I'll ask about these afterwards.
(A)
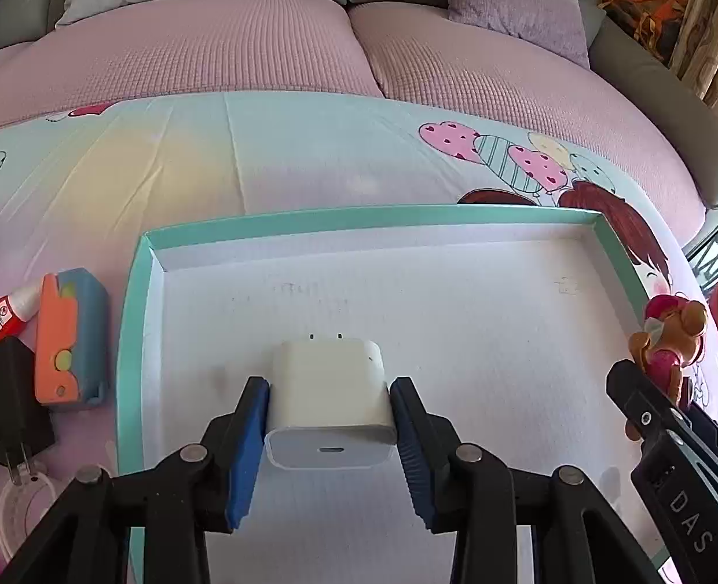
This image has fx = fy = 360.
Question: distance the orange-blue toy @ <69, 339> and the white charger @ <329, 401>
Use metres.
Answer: It's about 0.122 metres.

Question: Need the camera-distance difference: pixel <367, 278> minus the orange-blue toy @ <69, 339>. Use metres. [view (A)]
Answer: Pixel <367, 278> is 0.058 metres farther back.

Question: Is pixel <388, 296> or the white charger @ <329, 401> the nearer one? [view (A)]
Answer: Going with the white charger @ <329, 401>.

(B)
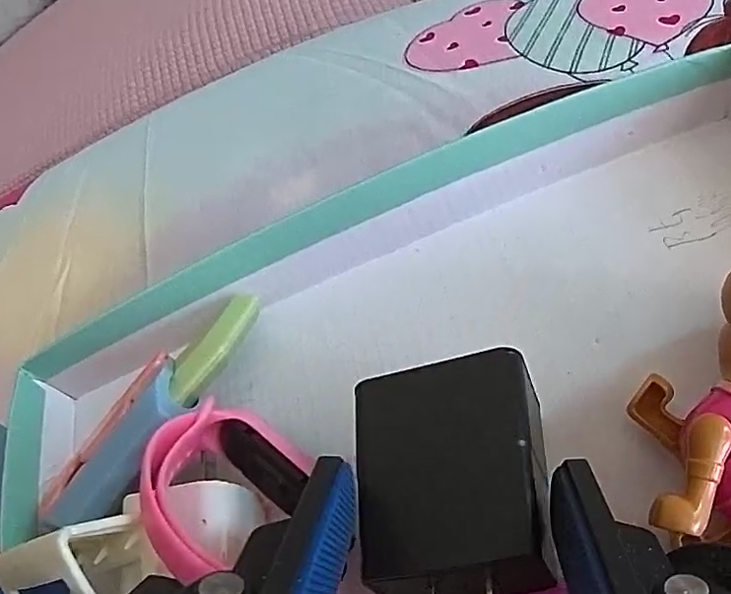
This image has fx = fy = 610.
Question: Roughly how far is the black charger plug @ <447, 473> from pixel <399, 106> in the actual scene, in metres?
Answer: Just about 0.170 metres.

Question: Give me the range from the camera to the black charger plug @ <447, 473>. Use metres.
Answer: It's about 0.119 metres away.

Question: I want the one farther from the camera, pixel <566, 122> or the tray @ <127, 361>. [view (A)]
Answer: Pixel <566, 122> is deeper.

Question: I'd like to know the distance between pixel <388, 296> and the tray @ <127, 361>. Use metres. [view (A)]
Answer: About 0.122 metres.

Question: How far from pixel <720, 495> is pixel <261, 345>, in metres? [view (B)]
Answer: 0.147 metres or so.

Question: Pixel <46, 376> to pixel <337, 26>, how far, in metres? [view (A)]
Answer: roughly 0.573 metres

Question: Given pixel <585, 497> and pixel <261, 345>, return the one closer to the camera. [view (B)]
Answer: Pixel <585, 497>, it seems.

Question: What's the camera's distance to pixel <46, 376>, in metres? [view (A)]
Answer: About 0.108 metres from the camera.

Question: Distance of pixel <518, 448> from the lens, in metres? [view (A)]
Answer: Roughly 0.146 metres from the viewpoint.

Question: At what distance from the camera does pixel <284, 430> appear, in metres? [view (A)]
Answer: Somewhere near 0.096 metres.

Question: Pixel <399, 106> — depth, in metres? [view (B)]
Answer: Its depth is about 0.245 metres.

